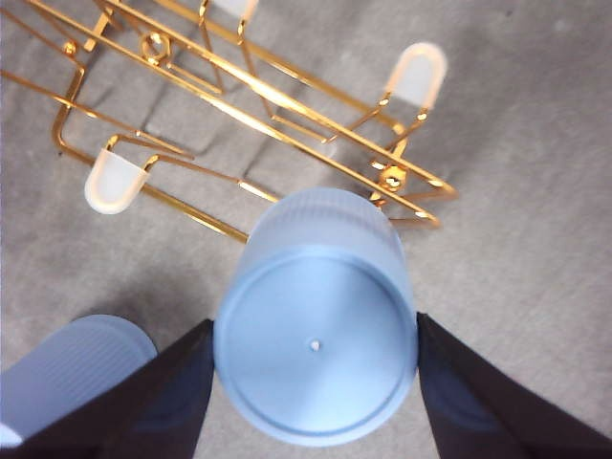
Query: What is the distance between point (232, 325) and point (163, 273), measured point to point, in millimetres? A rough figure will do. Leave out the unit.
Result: 223
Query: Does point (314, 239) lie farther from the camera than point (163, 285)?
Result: No.
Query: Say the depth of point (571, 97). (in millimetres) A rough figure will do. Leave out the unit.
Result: 316
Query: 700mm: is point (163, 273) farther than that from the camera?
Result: No.
